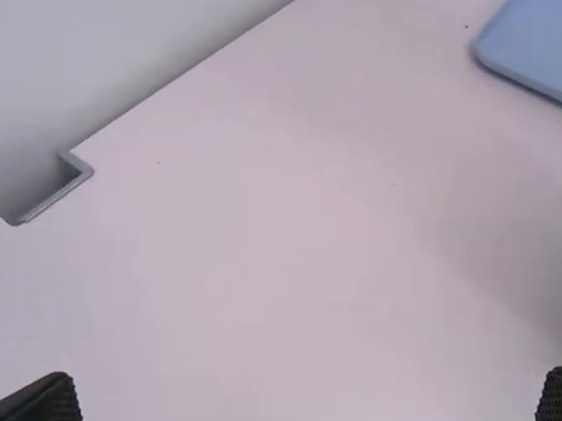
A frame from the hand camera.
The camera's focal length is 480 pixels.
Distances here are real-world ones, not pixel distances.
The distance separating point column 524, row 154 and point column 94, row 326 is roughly 35.1 centimetres.
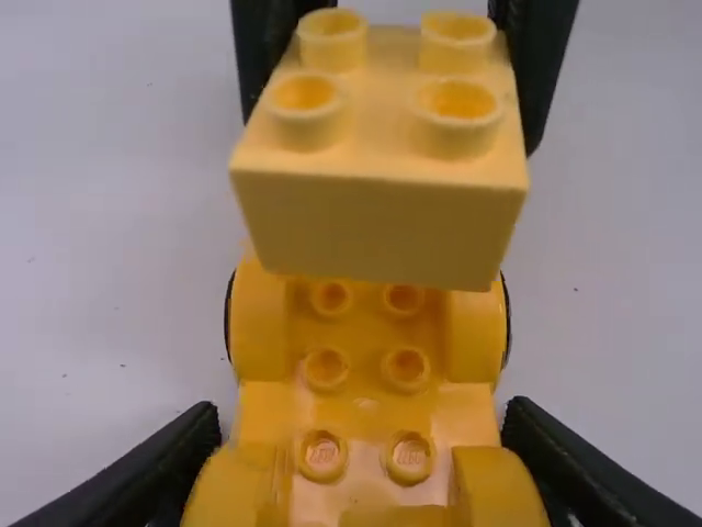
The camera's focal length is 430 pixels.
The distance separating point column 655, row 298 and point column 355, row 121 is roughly 11.5 centimetres.
